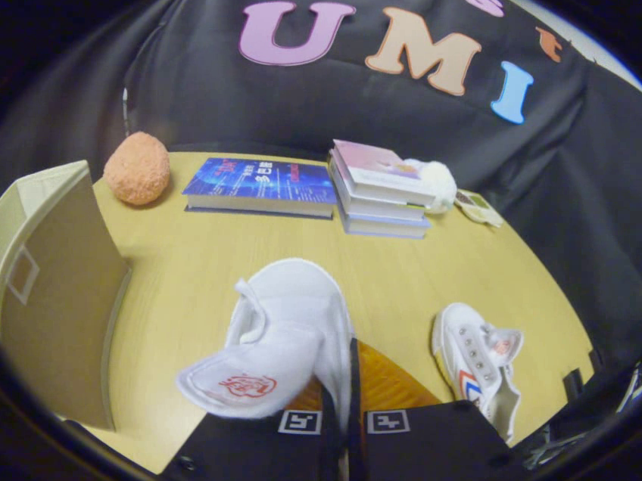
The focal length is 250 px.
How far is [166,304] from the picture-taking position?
24.6 centimetres

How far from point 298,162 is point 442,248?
444 millimetres

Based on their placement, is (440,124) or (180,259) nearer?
(180,259)

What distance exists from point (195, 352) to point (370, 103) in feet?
2.603

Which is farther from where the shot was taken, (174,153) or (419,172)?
(174,153)

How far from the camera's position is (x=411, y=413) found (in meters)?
0.058

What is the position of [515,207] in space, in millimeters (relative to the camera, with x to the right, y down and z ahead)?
(857, -183, 854)

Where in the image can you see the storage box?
[55, 294]

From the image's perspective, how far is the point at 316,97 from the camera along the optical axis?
62.1 centimetres

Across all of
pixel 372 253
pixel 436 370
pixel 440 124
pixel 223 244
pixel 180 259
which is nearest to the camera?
pixel 436 370

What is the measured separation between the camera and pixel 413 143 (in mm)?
728

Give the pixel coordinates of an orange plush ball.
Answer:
(137, 168)

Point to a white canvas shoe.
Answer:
[290, 324]

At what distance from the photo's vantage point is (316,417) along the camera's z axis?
0.064m

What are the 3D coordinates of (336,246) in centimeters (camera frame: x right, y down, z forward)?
(2.5, 1.2, 39.8)

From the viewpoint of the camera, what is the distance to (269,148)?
0.725 m

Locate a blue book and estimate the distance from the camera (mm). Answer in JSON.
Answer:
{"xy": [263, 187], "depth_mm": 427}

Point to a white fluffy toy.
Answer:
(437, 184)

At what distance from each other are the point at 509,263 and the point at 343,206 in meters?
0.420

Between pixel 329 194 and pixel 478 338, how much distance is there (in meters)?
0.354

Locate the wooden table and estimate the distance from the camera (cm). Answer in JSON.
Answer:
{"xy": [195, 264], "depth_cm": 30.8}

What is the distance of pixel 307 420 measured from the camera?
6.2cm

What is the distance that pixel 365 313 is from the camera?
0.957 feet
